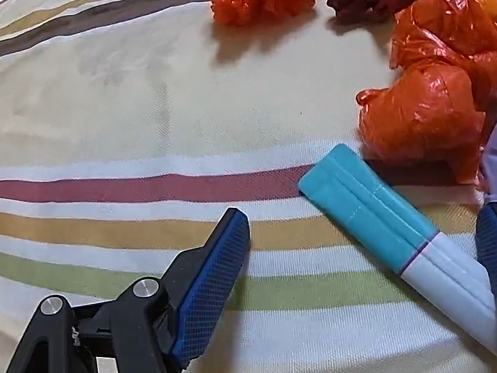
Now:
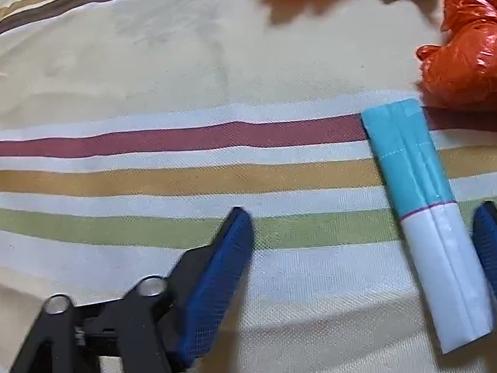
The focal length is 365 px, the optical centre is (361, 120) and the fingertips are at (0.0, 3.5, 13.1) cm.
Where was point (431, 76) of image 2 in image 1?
[366, 128]
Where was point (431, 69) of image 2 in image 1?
[367, 120]
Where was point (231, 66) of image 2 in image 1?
[173, 111]
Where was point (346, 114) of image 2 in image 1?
[280, 168]
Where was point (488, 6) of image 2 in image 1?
[437, 42]
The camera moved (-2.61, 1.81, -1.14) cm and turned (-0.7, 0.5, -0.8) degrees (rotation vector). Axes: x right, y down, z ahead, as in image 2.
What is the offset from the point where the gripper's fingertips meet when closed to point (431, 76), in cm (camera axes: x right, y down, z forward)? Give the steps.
In image 1: (366, 128)
Lens distortion: small
With the camera's turn undone = (366, 128) rotated by (0.7, -0.5, 0.8) degrees = (363, 124)
Shift in x = 363 - 431 = -68 px
Pixels from centre = 363 - 361 = 2 px
Depth = (focal length · move right - pixels from centre · move ahead) / shift = (365 · (-2.61) - 2 · (-1.14)) / (-68) = (-952.65 - (-2.28)) / (-68) = -950.37 / (-68) = 14.0 cm
Right of the camera = (x - centre x) · depth / focal length = (431 - 361) · 14.0 / 365 = 2.7 cm
Down from the camera = (y - centre y) · depth / focal length = (76 - 120) · 14.0 / 365 = -1.7 cm
Offset = (right, down, depth) - fingertips = (2.7, -1.7, 14.0) - (0.0, 3.5, 13.1) = (2.7, -5.2, 0.9) cm
Between the fingers? no
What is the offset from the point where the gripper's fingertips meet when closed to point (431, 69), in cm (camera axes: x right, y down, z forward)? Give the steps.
In image 1: (367, 120)
Lens distortion: small
With the camera's turn undone = (367, 120) rotated by (0.7, -0.5, 0.8) degrees = (364, 116)
Shift in x = 364 - 431 = -67 px
Pixels from centre = 364 - 361 = 3 px
Depth = (focal length · move right - pixels from centre · move ahead) / shift = (365 · (-2.61) - 3 · (-1.14)) / (-67) = (-952.65 - (-3.42)) / (-67) = -949.23 / (-67) = 14.2 cm
Right of the camera = (x - centre x) · depth / focal length = (431 - 361) · 14.2 / 365 = 2.7 cm
Down from the camera = (y - centre y) · depth / focal length = (69 - 120) · 14.2 / 365 = -2.0 cm
Offset = (right, down, depth) - fingertips = (2.7, -2.0, 14.2) - (0.0, 3.5, 13.1) = (2.7, -5.5, 1.1) cm
Between the fingers? no
